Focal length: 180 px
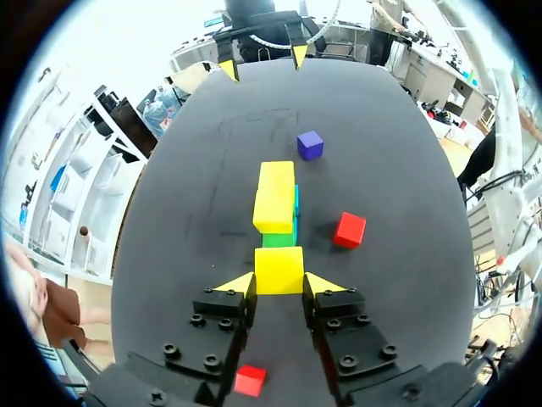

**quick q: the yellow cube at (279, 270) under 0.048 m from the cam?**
No.

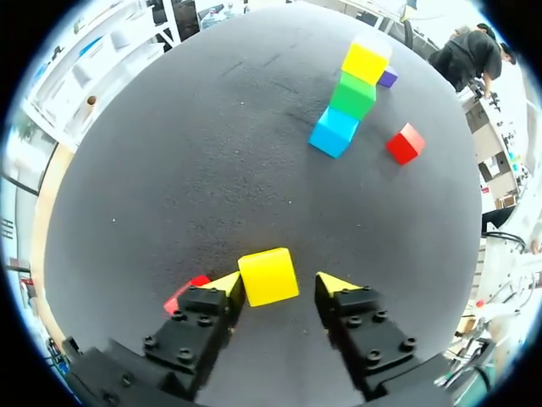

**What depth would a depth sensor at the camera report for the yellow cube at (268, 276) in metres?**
0.106 m.

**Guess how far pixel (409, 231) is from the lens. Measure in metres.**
0.146 m.

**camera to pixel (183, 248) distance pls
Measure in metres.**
0.126 m.

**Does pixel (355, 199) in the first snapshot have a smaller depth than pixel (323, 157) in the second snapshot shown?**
No.

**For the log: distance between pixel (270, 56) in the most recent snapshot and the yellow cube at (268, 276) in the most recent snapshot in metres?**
0.270 m.

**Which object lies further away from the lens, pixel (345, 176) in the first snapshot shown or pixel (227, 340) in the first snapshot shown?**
Pixel (345, 176) in the first snapshot shown.

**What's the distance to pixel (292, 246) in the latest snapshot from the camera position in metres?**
0.135 m.

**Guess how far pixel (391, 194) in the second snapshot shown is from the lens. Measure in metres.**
0.153 m.

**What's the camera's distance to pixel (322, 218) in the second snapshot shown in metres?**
0.141 m.

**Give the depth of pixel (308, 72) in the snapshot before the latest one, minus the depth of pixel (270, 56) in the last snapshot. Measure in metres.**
0.235 m.

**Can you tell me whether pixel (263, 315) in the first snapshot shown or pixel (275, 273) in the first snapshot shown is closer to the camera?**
Pixel (275, 273) in the first snapshot shown.

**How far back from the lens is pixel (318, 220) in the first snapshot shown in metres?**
0.232 m.

